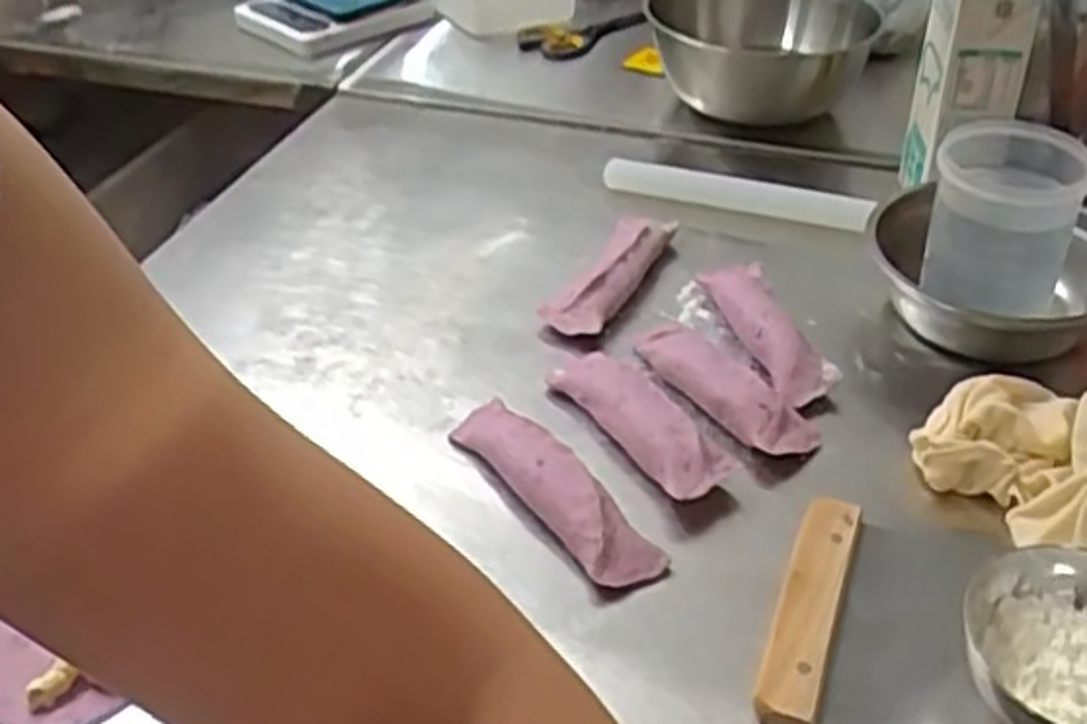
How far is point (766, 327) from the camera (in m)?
0.741
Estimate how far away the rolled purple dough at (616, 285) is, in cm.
81.0
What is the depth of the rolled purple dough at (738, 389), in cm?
71.0
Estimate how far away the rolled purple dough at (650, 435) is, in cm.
67.5
